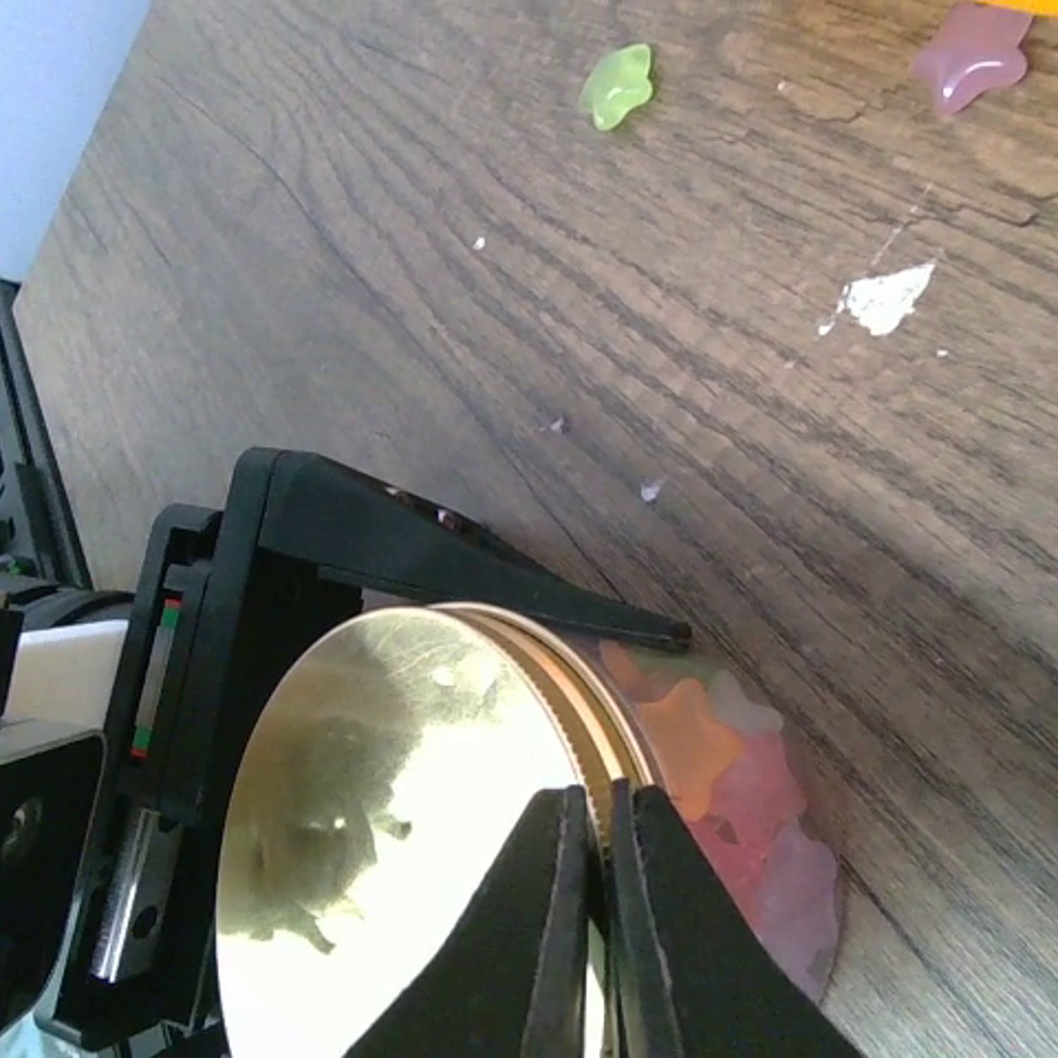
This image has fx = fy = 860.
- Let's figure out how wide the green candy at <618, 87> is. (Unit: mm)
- About 21 mm.
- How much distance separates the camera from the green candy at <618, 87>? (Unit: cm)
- About 21.0 cm.
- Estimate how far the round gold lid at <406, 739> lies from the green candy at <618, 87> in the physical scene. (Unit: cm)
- About 16.6 cm.
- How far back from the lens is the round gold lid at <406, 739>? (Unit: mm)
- About 126 mm.
